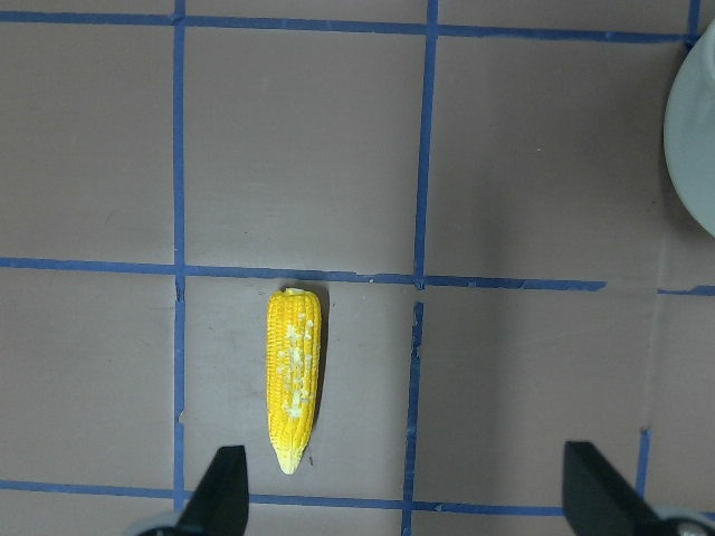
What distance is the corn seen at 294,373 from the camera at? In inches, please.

Estimated at 18.9 in.

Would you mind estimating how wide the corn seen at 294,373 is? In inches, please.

The corn seen at 294,373: about 1.9 in.

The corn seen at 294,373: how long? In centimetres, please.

About 18.4 cm, I think.

